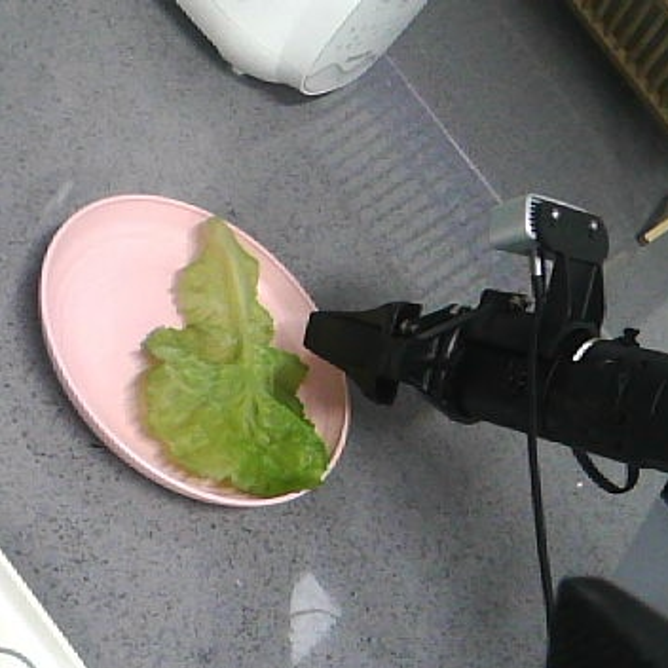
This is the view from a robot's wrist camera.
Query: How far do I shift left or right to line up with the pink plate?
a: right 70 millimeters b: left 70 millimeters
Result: b
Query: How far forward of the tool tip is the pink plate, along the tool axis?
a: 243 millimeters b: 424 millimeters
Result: b
